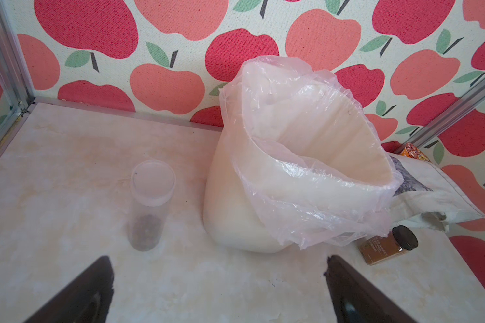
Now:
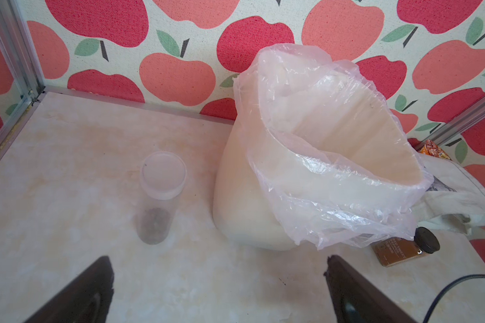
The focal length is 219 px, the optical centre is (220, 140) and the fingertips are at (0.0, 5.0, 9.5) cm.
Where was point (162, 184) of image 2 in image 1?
[152, 192]
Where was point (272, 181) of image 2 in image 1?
[256, 185]
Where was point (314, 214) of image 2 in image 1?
[295, 216]
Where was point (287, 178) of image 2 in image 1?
[269, 182]
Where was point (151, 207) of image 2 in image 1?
[142, 214]
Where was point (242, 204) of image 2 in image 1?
[231, 209]
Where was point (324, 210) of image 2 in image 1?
[304, 211]
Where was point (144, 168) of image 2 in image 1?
[134, 177]
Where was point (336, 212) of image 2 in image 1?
[315, 212]
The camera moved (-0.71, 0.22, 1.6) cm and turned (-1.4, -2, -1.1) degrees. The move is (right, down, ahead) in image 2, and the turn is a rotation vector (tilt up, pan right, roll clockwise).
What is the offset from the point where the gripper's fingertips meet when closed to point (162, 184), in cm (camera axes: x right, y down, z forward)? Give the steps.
In image 1: (152, 192)
Lens distortion: small
Corrected for the turn = (152, 192) rotated by (1.4, 2, 1.1) degrees = (160, 185)
Shift in x = 160 - 162 = -2 px, too small to triangulate
Depth ~ 24.7 cm
Right of the camera ~ -6.6 cm
Down from the camera ~ 4.7 cm
From the fingertips = (right, down, depth) - fingertips = (-6.6, 4.7, 24.7) - (0.0, 5.0, 9.5) = (-6.6, -0.3, 15.2) cm
Between the fingers? no
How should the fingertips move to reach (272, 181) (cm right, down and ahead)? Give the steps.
In image 1: (256, 185)
Lens distortion: small
Corrected for the turn = (256, 185) rotated by (1.4, 2, 1.1) degrees = (263, 180)
Shift in x = 263 - 272 = -9 px, too small to triangulate
Depth ~ 22.9 cm
Right of the camera ~ 5.5 cm
Down from the camera ~ 3.9 cm
From the fingertips = (right, down, depth) - fingertips = (5.5, 3.9, 22.9) - (0.0, 5.0, 9.5) = (5.5, -1.1, 13.4) cm
Between the fingers? no
